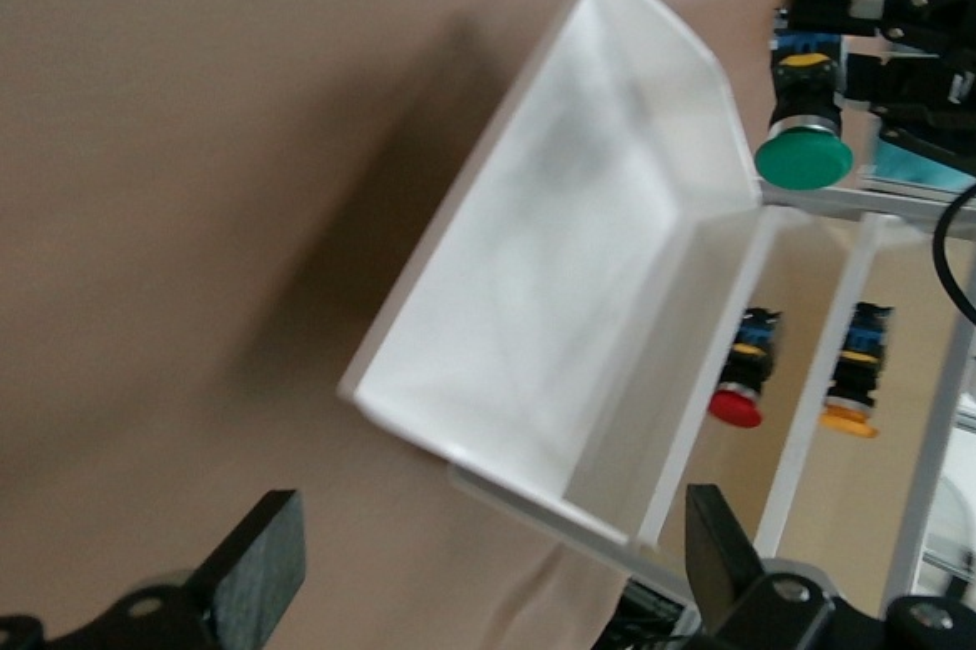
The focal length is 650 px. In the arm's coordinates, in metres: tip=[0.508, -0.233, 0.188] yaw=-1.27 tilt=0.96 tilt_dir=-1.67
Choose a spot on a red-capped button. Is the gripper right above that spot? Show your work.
Red-capped button: pixel (741, 380)
Going straight down, the gripper lands at: (145, 297)
Offset right in the image: about 0.265 m
Offset up in the image: about -0.123 m
Image right, in the arm's axes = (cos(yaw), sin(yaw)) = (cos(-1.27), sin(-1.27)) = (0.296, -0.955)
Image up, in the arm's axes = (-sin(yaw), cos(yaw)) = (0.955, 0.296)
Move = offset right * image right + offset up * image up = 0.265 * (0.296, -0.955) + (-0.123) * (0.955, 0.296) = (-0.039, -0.289) m
Target = tip + move = (0.508, -0.233) + (-0.039, -0.289) = (0.469, -0.522) m
Length of the move = sqrt((-0.039)^2 + (-0.289)^2) = 0.292 m
Lined up (within 0.02 m)? 0.292 >= 0.02, so no
